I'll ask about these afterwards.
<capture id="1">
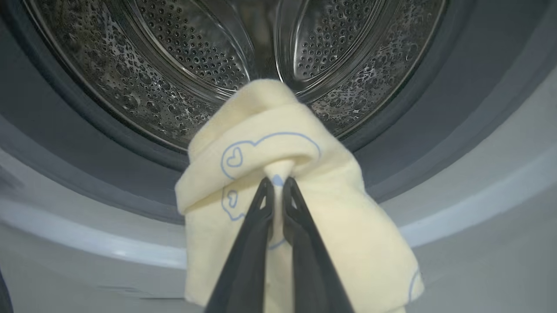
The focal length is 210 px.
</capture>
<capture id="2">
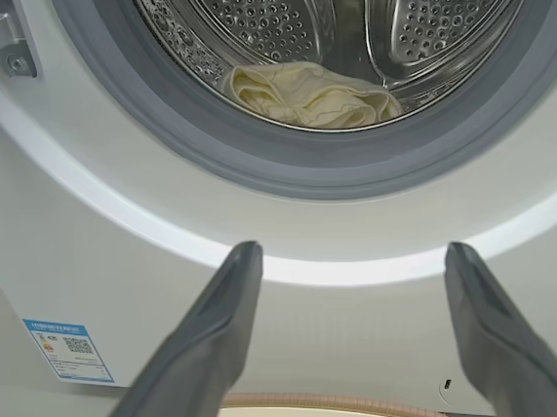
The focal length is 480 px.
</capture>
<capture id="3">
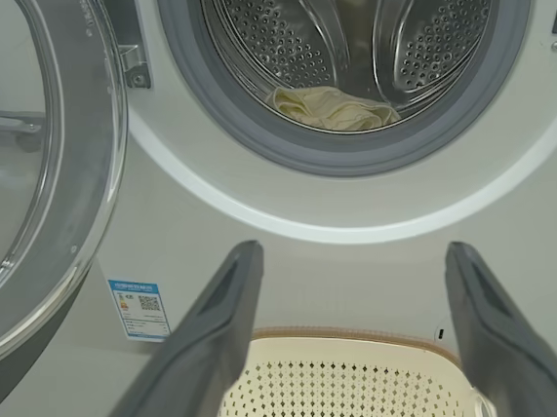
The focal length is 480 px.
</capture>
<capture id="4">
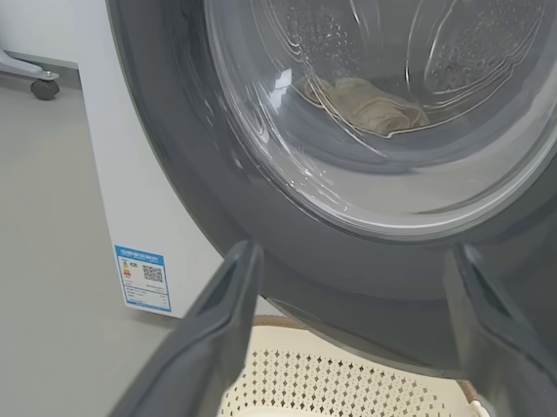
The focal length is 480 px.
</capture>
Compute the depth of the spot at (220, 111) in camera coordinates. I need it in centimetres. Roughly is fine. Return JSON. {"result_cm": 46}
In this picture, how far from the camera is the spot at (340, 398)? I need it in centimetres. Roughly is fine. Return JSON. {"result_cm": 58}
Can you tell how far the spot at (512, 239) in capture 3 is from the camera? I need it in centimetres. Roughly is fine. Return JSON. {"result_cm": 49}
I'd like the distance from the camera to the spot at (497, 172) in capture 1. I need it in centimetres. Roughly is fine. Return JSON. {"result_cm": 15}
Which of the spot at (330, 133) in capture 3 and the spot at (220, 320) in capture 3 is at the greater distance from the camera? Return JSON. {"result": "spot at (330, 133) in capture 3"}
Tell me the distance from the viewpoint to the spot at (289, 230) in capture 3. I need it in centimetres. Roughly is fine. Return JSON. {"result_cm": 55}
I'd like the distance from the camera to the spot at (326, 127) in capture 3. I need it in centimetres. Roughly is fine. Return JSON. {"result_cm": 60}
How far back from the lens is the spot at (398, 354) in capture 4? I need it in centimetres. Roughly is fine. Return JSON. {"result_cm": 36}
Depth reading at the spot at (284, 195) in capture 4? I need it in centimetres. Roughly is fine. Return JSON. {"result_cm": 46}
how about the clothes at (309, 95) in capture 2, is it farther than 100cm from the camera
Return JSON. {"result": false}
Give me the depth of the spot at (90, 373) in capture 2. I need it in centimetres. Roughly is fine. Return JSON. {"result_cm": 57}
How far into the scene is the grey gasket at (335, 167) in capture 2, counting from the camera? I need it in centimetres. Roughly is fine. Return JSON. {"result_cm": 36}
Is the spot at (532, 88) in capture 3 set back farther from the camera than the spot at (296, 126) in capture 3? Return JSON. {"result": false}
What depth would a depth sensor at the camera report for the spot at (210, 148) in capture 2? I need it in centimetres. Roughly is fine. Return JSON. {"result_cm": 36}
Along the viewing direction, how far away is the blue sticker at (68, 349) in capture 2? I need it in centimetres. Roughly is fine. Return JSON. {"result_cm": 54}
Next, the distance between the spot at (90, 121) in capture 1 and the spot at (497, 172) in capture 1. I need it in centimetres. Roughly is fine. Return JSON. {"result_cm": 33}
